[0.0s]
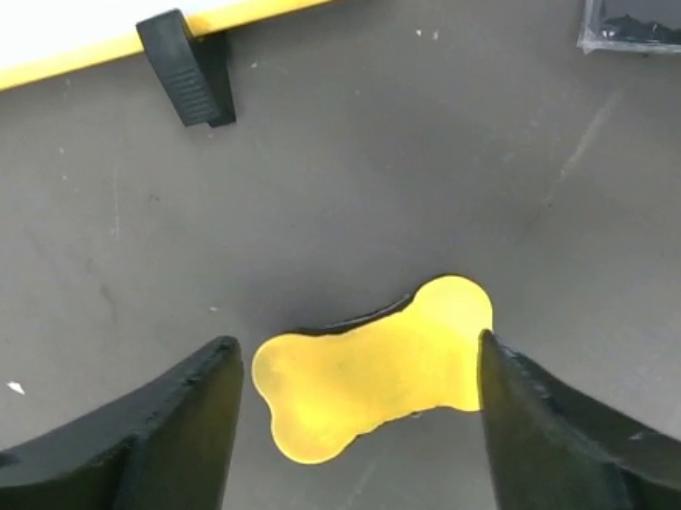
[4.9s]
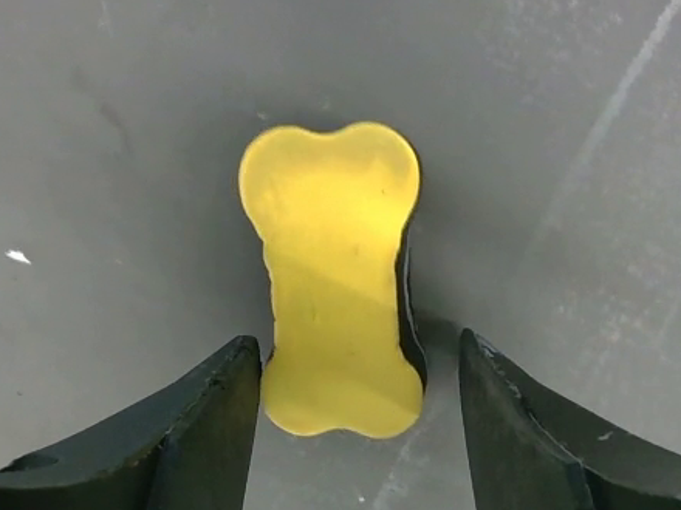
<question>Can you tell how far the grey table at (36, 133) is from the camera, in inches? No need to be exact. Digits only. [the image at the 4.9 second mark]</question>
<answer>6</answer>
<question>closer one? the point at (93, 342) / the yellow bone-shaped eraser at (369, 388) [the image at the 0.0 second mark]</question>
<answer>yellow bone-shaped eraser at (369, 388)</answer>
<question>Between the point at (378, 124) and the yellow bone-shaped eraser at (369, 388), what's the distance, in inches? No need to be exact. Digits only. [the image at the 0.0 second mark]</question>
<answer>3</answer>
